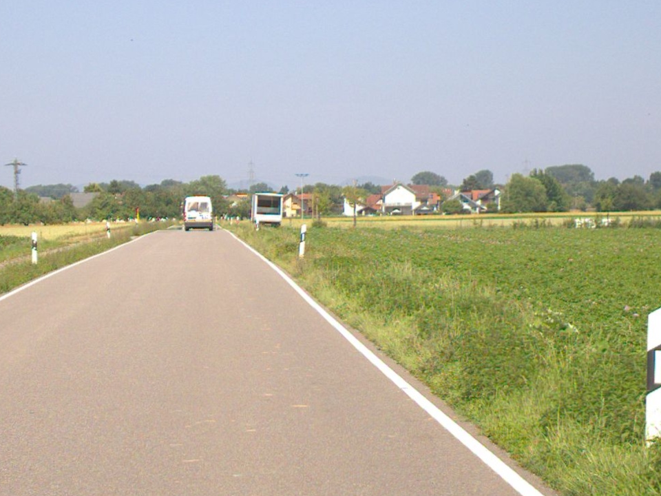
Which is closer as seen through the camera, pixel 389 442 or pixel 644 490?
pixel 644 490

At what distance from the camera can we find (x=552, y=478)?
45.3 ft

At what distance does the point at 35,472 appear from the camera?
13.8 meters

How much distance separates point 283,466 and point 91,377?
773cm

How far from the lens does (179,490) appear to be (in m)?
12.9

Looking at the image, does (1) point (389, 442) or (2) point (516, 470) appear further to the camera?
(1) point (389, 442)

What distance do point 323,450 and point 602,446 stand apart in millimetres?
2147

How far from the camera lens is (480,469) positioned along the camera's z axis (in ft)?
47.1

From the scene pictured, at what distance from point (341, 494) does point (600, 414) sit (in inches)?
104

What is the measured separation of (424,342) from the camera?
24.8 metres

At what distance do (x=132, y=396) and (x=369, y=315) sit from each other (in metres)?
13.7

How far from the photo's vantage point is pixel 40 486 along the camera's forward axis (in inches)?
511

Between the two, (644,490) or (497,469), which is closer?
(644,490)

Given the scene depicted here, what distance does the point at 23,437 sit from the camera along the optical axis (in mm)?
15906

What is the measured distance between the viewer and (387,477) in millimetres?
13617

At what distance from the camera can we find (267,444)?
15401mm

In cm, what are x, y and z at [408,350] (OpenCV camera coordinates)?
(84, 110, 2534)

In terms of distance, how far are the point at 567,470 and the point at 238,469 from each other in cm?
193

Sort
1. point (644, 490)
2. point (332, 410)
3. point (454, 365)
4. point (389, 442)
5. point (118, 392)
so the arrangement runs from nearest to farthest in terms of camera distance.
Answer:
point (644, 490)
point (389, 442)
point (332, 410)
point (118, 392)
point (454, 365)

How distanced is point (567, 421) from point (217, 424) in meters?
3.19

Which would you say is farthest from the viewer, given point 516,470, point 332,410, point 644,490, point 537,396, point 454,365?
point 454,365

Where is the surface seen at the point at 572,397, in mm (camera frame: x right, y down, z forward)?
(1612, 986, 15822)

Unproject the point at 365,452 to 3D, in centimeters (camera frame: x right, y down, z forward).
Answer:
(22, 129, 1505)
